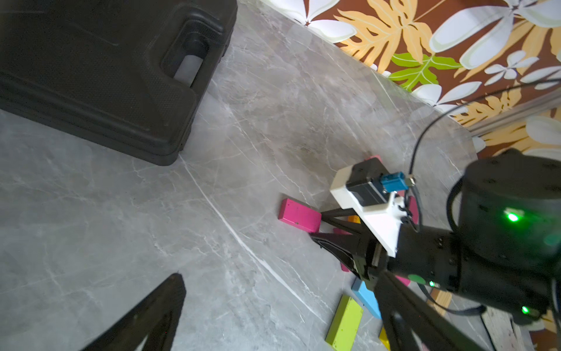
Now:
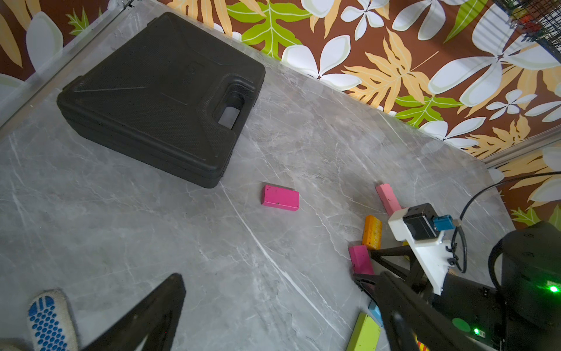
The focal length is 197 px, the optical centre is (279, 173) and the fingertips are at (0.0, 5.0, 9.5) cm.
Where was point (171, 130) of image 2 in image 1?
[92, 83]
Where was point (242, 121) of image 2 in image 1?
[206, 76]
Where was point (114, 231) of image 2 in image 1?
[26, 229]
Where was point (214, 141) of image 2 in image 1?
[161, 102]
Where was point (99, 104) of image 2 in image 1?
out of view
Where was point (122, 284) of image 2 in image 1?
[44, 297]
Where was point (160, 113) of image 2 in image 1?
[71, 57]
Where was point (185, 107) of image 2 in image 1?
[113, 49]
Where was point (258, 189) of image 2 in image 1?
[230, 165]
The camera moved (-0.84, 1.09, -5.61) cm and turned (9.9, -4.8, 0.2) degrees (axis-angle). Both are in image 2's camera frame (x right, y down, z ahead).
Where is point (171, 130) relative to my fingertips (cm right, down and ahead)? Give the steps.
In image 1: (92, 83)
Lens distortion: small
Corrected for the turn = (92, 83) rotated by (-9.9, 4.8, -0.2) degrees = (130, 127)
Parallax in x = 130 - 171 = -41 px
Pixels from centre = 130 - 279 = -149 px
Depth = (focal length × move right - pixels from centre × move ahead) / parallax = (197 × (-0.84) - (-149) × (-5.61)) / (-41) = (-165.48 - 835.89) / (-41) = -1001.37 / (-41) = 24.4 cm
Right of the camera ≈ -13.3 cm
Down from the camera ≈ -5.0 cm
Offset = (right, down, depth) - fingertips = (-13.3, -5.0, 24.4) - (0.0, 5.0, 9.5) = (-13.3, -10.0, 14.9) cm
Between the fingers? no
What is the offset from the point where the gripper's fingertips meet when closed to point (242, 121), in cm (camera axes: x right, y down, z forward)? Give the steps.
In image 1: (206, 76)
Lens distortion: small
Corrected for the turn = (206, 76) rotated by (-9.9, 4.8, -0.2) degrees = (228, 117)
Parallax in x = 228 - 242 = -14 px
Pixels from centre = 228 - 279 = -51 px
Depth = (focal length × move right - pixels from centre × move ahead) / parallax = (197 × (-0.84) - (-51) × (-5.61)) / (-14) = (-165.48 - 286.11) / (-14) = -451.59 / (-14) = 32.3 cm
Right of the camera ≈ -6.1 cm
Down from the camera ≈ -7.9 cm
Offset = (right, down, depth) - fingertips = (-6.1, -7.9, 32.3) - (0.0, 5.0, 9.5) = (-6.1, -12.9, 22.8) cm
Between the fingers? no
